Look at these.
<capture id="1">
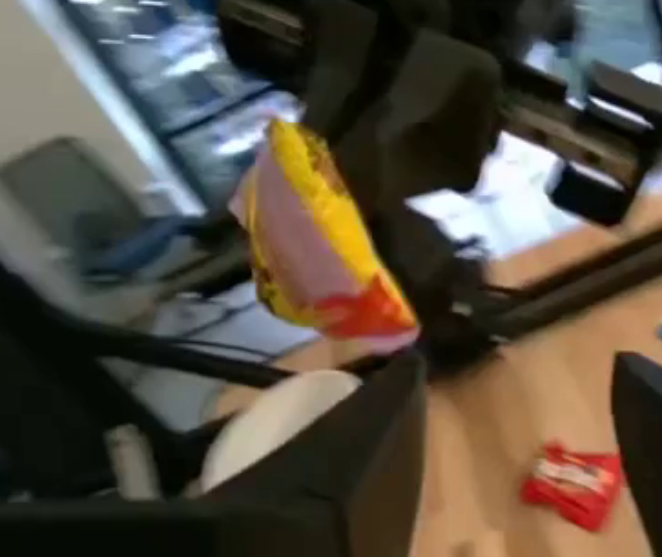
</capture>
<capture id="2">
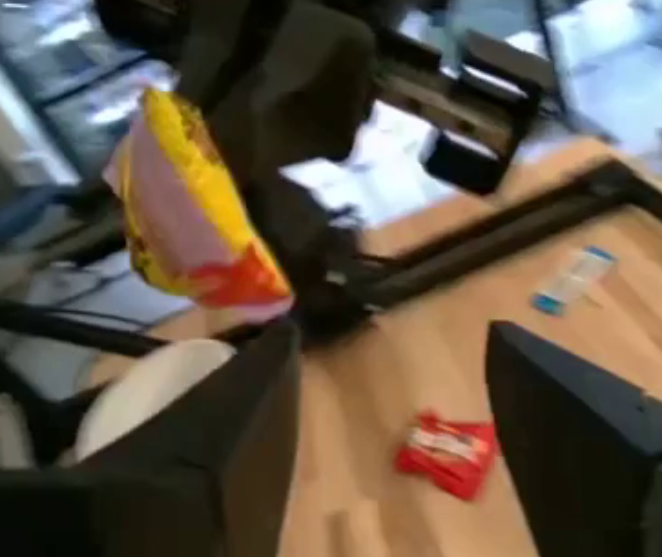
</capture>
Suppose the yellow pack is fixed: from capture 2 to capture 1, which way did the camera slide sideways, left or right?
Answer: Left
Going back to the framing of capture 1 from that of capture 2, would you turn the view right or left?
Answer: Left
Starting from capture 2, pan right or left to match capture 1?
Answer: Left
